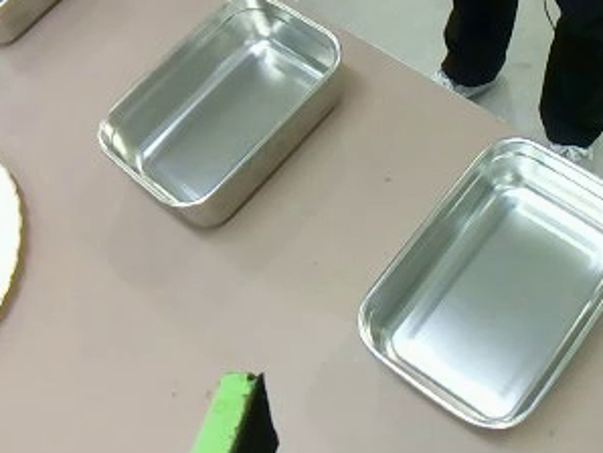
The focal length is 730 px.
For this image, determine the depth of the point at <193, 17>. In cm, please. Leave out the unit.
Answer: 67.3
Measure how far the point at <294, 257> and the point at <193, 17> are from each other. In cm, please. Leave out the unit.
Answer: 27.4
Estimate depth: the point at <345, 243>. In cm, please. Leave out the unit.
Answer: 54.2
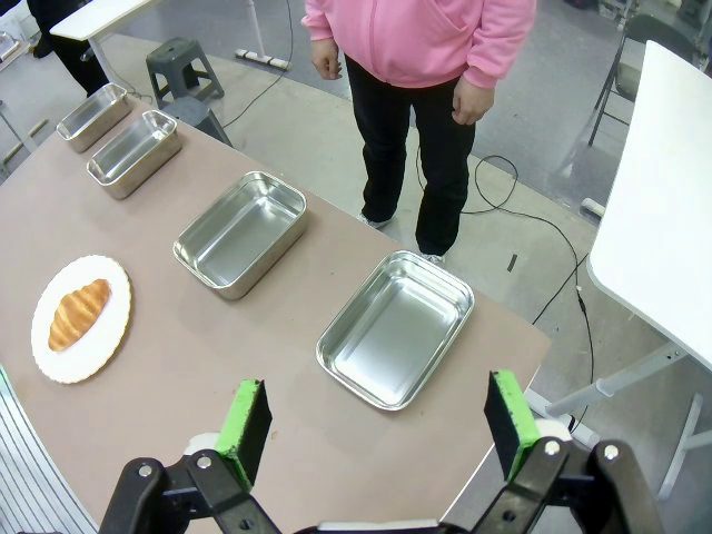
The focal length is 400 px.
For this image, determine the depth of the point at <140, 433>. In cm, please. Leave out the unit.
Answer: 45.8
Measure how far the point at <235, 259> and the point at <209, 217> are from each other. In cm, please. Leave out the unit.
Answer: 7.5
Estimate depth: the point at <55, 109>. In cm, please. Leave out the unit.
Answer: 229.6
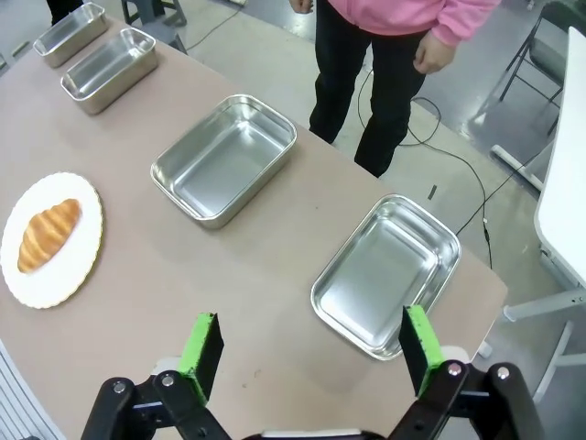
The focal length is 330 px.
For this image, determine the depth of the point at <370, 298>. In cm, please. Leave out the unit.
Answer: 41.4
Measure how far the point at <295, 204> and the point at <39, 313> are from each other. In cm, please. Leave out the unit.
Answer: 42.4
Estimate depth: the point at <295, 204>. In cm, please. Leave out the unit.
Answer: 45.4
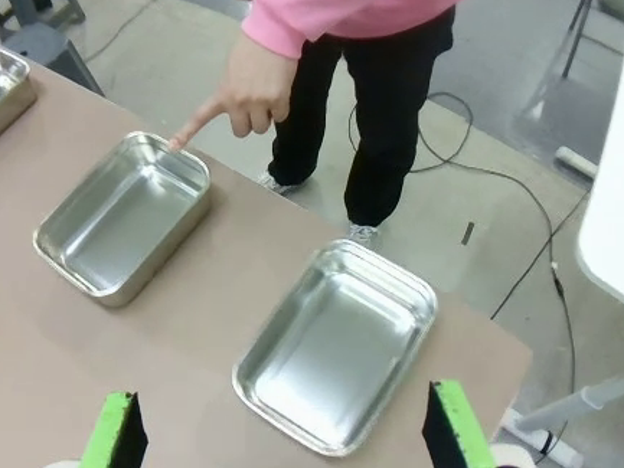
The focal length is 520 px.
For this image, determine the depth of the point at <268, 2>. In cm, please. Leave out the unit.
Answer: 50.0
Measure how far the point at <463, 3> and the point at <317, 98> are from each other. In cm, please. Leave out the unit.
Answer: 141.6
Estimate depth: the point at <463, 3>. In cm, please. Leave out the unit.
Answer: 226.7
